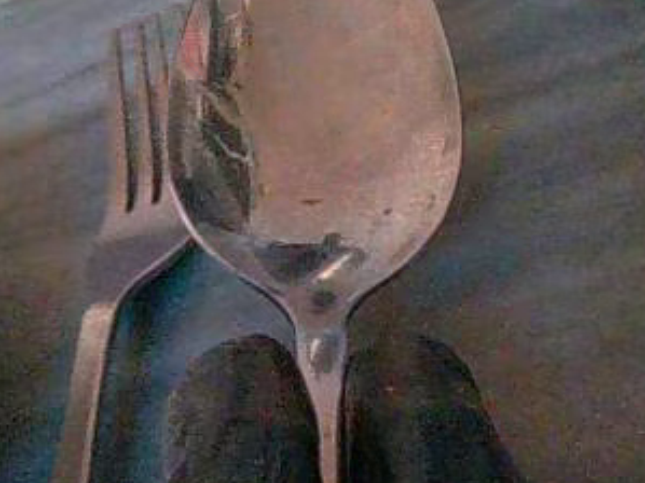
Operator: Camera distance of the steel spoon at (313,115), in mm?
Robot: 123 mm
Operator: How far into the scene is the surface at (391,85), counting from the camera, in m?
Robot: 0.126 m
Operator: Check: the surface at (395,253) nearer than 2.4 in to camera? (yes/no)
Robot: no
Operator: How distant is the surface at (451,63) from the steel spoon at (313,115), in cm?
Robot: 3.0 cm
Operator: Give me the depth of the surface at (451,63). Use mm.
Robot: 142 mm
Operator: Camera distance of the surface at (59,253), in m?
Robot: 0.153 m
